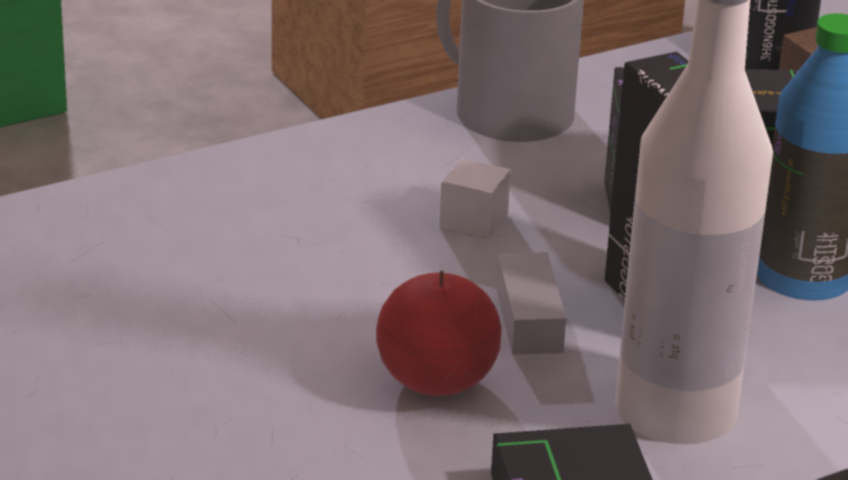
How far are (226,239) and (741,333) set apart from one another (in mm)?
388

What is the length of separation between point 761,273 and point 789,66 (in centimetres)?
22.3

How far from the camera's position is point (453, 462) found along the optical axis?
4.424 ft

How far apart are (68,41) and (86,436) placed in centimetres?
181.3

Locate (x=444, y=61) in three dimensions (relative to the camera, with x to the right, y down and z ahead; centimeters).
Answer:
(2.6, -22.5, 284.8)

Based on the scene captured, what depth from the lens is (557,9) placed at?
163.0 cm

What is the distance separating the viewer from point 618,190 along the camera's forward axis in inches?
58.18

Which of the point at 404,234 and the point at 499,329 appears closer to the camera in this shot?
the point at 499,329

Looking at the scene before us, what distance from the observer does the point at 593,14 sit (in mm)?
2935

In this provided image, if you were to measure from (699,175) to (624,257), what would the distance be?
8.77 inches

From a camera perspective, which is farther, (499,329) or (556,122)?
(556,122)

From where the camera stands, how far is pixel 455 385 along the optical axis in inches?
54.21

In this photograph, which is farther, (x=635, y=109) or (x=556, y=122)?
(x=556, y=122)

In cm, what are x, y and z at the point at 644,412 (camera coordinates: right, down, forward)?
(13.4, 10.5, 136.9)

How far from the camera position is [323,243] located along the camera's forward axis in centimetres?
155.1

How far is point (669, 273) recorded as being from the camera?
1.312m

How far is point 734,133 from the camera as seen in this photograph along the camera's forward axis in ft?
4.170

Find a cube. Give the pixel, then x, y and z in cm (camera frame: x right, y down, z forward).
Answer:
[474,198], at (3.5, -2.8, 155.0)
